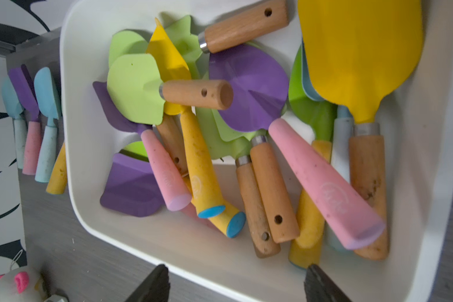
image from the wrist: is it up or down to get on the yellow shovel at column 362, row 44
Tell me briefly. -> The gripper should go up.
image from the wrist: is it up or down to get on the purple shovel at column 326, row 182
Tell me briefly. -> The gripper should go up.
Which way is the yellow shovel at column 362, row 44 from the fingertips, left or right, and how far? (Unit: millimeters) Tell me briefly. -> Should be 77 mm right.
